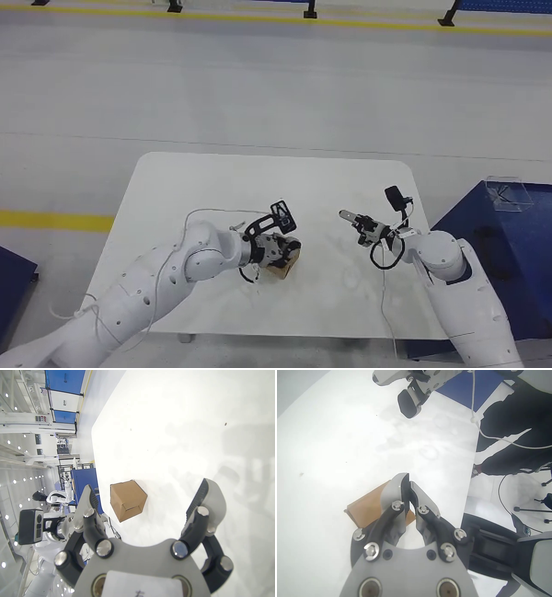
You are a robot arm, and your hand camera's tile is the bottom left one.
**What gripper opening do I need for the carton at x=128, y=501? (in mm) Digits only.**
108

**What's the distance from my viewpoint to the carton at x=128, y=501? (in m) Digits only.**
0.270

